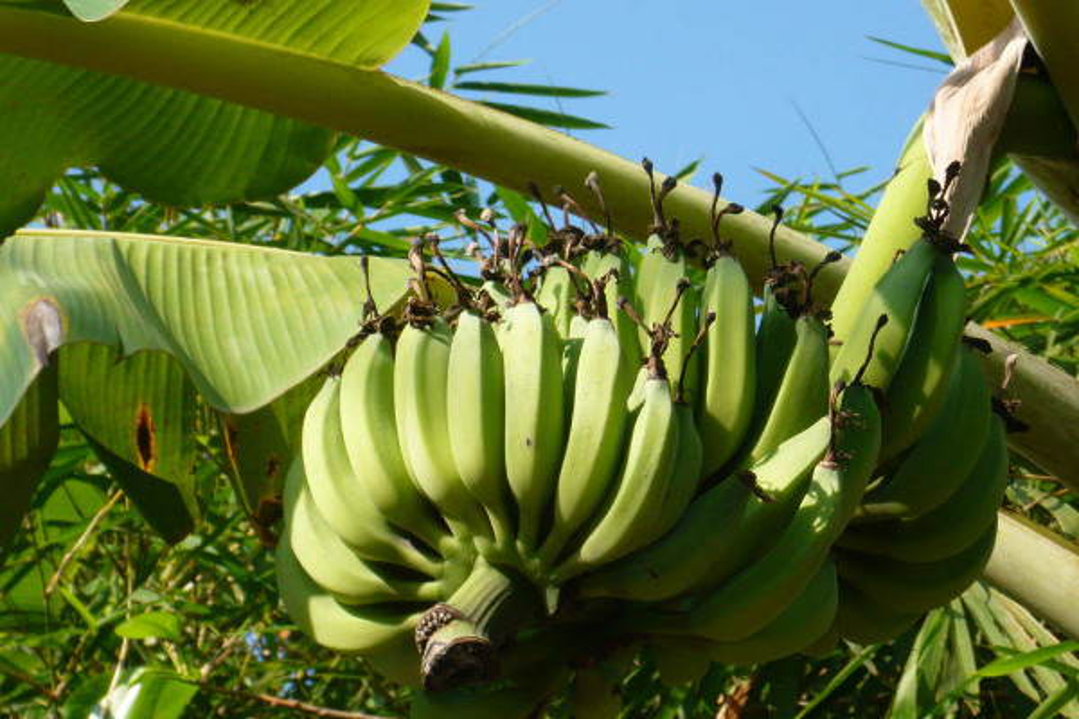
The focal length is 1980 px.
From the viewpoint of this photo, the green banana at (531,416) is 99 centimeters away.
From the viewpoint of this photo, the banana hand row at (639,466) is 97 centimeters away.
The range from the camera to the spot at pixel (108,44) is 125 centimeters.
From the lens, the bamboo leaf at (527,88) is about 187 centimeters away.
